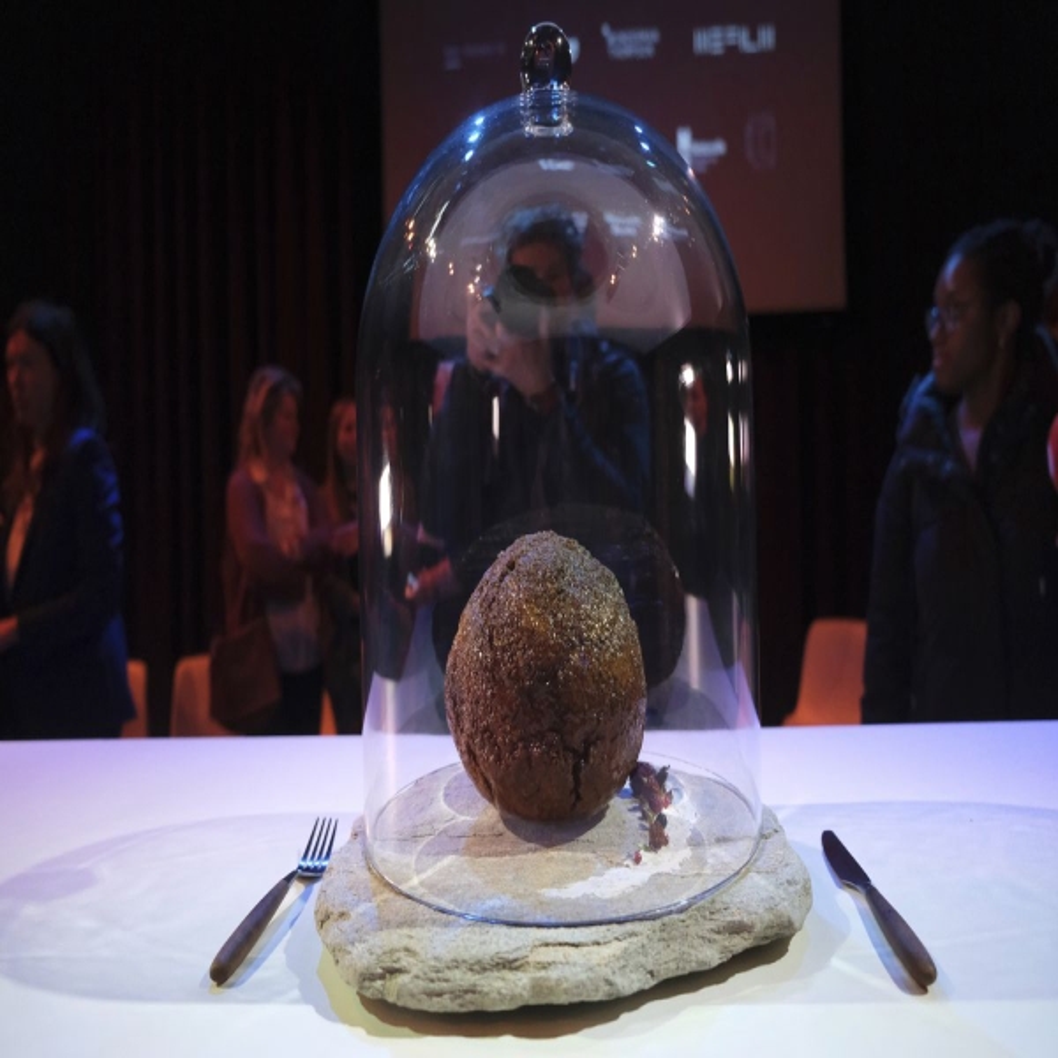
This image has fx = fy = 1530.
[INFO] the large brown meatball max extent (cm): 16.2
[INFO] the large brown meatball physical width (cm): 11.2
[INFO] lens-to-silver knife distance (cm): 81.3
